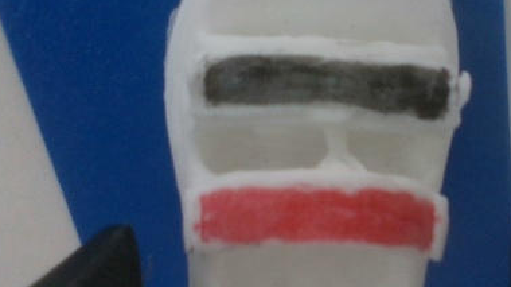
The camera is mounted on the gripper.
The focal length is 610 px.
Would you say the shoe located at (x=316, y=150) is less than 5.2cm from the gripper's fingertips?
Yes
